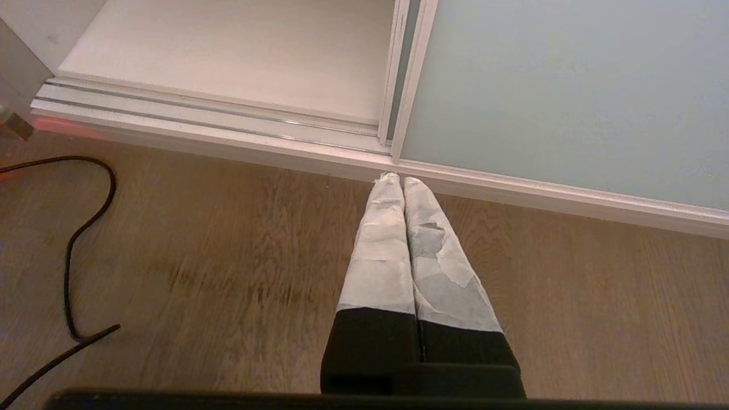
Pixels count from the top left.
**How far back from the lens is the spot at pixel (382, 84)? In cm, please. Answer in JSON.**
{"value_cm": 84.5}

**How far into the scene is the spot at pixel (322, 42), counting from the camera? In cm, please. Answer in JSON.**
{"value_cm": 88.8}

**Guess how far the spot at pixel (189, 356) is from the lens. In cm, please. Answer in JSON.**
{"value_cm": 65.9}

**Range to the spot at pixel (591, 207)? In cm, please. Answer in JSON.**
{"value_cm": 81.4}

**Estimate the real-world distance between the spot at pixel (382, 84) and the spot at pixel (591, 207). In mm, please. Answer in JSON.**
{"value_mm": 544}

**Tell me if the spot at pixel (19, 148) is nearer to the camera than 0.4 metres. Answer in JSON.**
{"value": false}

